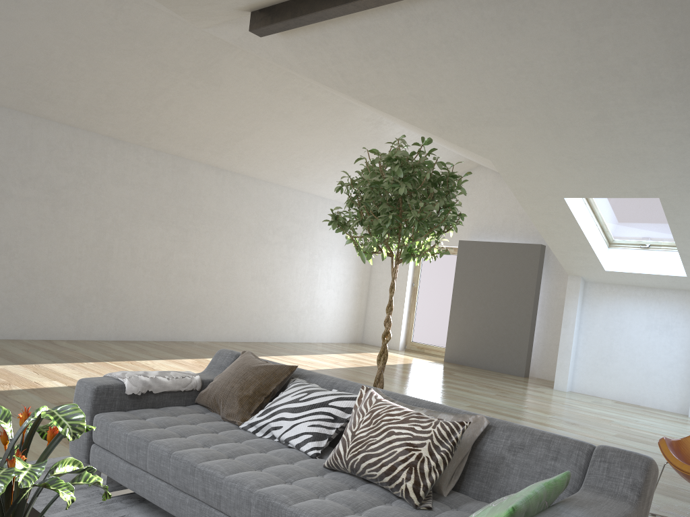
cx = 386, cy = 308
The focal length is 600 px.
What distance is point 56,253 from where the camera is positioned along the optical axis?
771 centimetres

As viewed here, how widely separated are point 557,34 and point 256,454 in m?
4.06

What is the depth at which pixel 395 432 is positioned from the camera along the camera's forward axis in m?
2.28

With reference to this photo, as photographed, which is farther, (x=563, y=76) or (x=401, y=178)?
(x=563, y=76)

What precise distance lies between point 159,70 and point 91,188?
2037mm

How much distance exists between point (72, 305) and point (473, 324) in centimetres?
633

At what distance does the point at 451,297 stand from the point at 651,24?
7.48 meters

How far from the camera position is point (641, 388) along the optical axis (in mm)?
8339

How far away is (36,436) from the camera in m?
3.71

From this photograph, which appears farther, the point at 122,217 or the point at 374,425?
the point at 122,217

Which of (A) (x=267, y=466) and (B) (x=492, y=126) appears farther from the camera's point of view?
(B) (x=492, y=126)

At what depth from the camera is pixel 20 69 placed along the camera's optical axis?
21.3ft

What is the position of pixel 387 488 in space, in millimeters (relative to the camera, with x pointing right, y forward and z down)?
(5, 2225, 671)

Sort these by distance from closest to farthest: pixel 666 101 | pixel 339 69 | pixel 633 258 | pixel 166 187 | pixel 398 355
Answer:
1. pixel 666 101
2. pixel 339 69
3. pixel 633 258
4. pixel 166 187
5. pixel 398 355

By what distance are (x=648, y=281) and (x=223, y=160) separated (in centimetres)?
648

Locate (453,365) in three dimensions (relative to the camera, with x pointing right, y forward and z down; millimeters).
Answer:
(1178, 10551, 1009)

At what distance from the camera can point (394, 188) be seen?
302 centimetres

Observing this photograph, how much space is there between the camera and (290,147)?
918 centimetres

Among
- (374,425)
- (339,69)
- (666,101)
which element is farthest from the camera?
(339,69)

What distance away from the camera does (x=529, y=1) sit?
4.56m

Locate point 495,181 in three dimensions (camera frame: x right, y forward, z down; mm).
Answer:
(1988, 10887, -2308)

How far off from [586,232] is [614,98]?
8.67 ft

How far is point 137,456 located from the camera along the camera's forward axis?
102 inches
